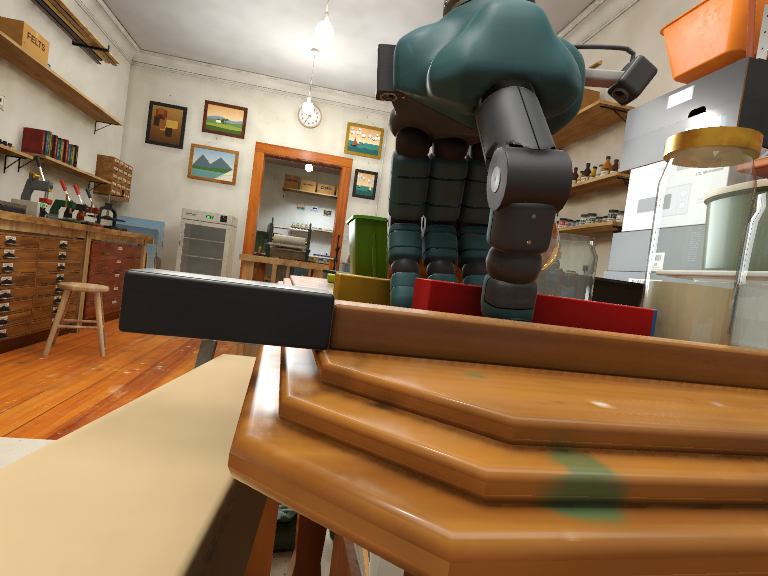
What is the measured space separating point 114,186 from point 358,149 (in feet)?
9.29

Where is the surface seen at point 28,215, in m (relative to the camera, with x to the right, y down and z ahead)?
(-2.145, -0.438, 2.672)

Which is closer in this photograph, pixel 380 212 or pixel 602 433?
pixel 602 433

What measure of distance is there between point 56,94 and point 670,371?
5.00 meters

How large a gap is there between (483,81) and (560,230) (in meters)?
3.28

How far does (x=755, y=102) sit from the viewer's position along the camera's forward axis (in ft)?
5.12

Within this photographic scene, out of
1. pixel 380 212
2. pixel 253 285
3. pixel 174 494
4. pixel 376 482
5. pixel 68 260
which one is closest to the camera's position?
pixel 376 482

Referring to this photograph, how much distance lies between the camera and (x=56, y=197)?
404.2cm

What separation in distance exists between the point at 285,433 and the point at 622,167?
2.37 m

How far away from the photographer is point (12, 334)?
8.952 feet

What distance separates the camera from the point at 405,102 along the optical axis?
296 millimetres

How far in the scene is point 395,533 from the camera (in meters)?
0.10

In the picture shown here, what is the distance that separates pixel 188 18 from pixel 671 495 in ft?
17.34

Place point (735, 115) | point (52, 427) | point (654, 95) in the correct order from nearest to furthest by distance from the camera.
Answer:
point (735, 115) < point (52, 427) < point (654, 95)

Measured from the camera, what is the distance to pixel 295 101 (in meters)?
5.56

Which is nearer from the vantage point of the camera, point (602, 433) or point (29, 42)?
point (602, 433)

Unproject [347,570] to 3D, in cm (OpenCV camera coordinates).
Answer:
(-7.1, 54.7, 85.7)

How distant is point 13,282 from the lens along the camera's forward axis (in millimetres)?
2675

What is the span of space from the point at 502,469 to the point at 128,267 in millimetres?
5013

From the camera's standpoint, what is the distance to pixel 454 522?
0.10m

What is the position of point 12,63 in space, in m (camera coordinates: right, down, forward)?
(-2.725, -1.647, 3.248)

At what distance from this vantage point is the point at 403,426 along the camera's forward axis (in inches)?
5.18
